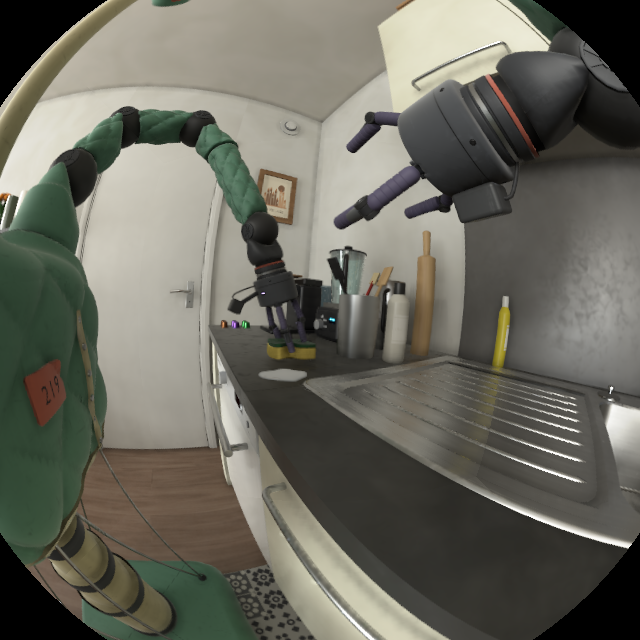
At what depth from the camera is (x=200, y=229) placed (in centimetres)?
114.3

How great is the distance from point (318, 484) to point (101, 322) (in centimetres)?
143.1

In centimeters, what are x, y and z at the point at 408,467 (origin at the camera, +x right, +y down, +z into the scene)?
(7.8, 13.1, 16.6)

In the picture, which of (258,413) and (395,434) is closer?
(395,434)

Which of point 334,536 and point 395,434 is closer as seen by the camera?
point 334,536

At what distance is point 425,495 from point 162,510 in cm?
125.0

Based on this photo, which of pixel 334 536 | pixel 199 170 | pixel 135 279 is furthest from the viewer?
pixel 199 170

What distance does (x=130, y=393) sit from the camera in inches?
39.33

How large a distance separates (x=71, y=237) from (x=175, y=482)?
1.290 meters

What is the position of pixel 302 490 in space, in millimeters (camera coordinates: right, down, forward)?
(-14, 141, 155)

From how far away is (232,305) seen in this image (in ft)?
1.320

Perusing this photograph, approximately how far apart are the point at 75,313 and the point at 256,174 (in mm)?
1453

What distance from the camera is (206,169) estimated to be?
109.0cm

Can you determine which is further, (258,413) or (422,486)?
(258,413)

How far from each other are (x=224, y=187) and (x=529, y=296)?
0.802m

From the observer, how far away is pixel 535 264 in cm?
42.7

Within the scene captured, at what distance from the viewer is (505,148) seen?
3.05 inches

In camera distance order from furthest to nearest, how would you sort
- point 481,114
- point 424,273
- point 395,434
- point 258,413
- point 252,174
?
point 252,174, point 424,273, point 258,413, point 395,434, point 481,114

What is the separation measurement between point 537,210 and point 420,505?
75.4cm

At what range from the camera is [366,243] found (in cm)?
105.4

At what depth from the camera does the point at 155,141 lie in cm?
32.2

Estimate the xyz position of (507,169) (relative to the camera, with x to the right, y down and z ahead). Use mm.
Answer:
(117, -94, 88)

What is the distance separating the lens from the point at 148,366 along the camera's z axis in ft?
3.477
